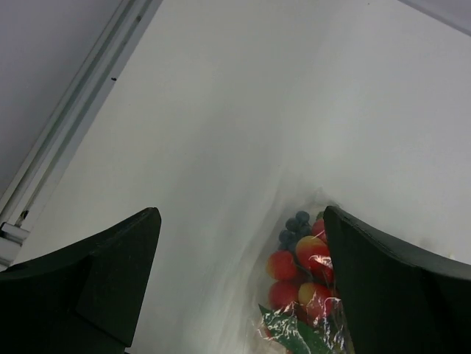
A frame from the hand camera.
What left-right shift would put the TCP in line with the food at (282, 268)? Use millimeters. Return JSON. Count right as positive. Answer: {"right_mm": 51}
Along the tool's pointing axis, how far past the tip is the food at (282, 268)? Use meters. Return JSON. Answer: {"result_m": 0.059}
